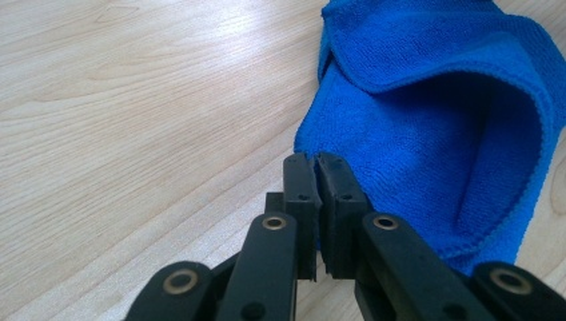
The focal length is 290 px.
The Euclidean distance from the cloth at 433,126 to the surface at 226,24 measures 15.7 centimetres.
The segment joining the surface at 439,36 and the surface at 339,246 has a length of 15.7 centimetres.
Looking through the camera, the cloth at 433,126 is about 17.0 centimetres away.
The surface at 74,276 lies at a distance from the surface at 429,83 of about 21.7 centimetres.
